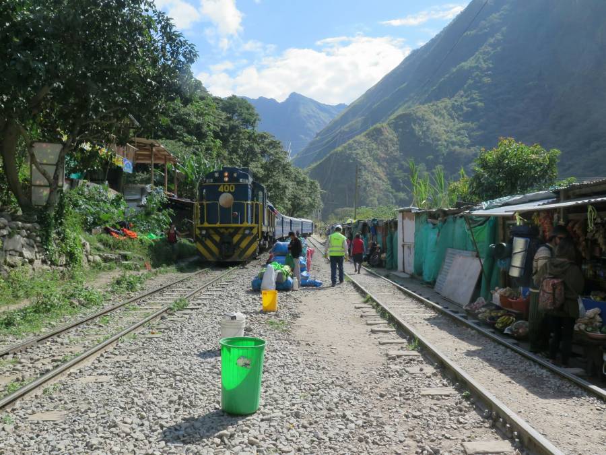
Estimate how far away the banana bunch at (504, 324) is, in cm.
836.7
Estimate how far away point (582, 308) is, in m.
6.996
